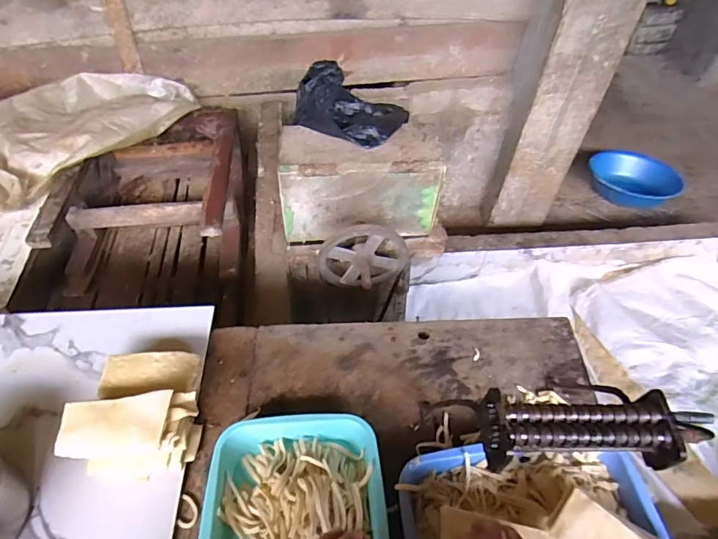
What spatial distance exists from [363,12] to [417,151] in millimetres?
802

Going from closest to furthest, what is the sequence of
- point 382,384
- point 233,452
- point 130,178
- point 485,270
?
point 233,452 < point 382,384 < point 130,178 < point 485,270

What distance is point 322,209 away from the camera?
108.1 cm

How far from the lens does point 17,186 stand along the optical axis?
1.263 metres

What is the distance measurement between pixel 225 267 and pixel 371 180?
52.2 centimetres

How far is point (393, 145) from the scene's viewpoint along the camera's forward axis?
1.013m

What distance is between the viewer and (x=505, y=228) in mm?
2084

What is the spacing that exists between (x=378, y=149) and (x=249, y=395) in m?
0.556

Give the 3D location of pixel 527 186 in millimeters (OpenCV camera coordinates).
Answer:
(671, -331, 1916)

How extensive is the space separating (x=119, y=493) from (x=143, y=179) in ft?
3.844

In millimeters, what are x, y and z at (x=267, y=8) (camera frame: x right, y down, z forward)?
(-283, -810, 1496)

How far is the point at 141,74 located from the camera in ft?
5.094

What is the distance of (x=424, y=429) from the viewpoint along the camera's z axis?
70.1 cm

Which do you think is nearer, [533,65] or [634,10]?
[634,10]

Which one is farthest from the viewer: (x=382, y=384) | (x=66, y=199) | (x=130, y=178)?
(x=130, y=178)

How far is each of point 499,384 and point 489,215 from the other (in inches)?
56.02

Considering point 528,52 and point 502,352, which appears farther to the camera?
point 528,52

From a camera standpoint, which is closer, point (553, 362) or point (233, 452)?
point (233, 452)

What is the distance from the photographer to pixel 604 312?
1735 millimetres

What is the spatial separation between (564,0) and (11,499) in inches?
66.11

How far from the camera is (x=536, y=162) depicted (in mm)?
1828

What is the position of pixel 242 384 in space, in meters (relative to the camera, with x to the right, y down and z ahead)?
(-0.181, 0.178, 0.747)

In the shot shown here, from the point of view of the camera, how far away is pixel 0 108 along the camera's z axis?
4.682 ft
